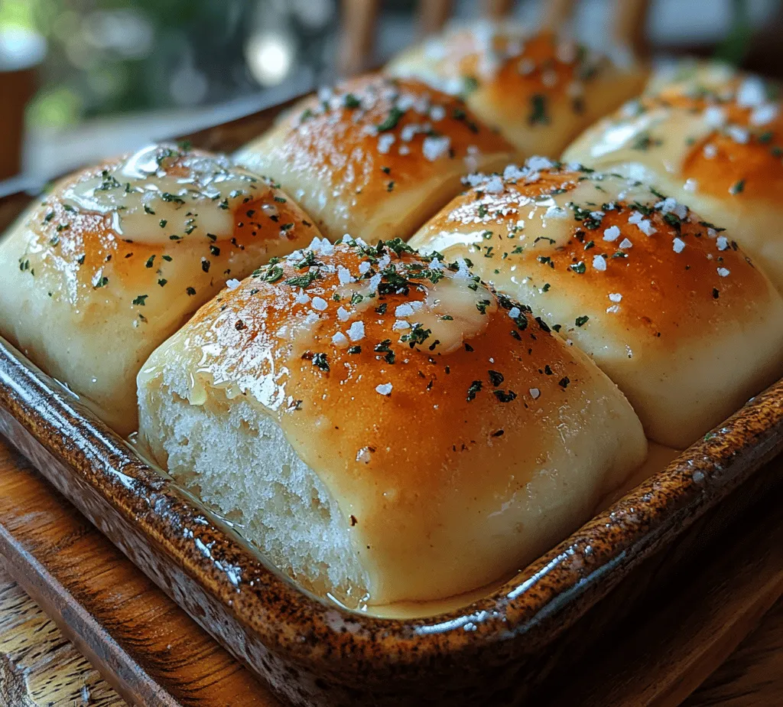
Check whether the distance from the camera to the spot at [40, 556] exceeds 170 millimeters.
Yes.

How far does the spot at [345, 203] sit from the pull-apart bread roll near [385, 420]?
6.4 centimeters.

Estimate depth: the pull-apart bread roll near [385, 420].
23.0 centimeters.

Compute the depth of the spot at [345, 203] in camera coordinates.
27.7 centimeters.

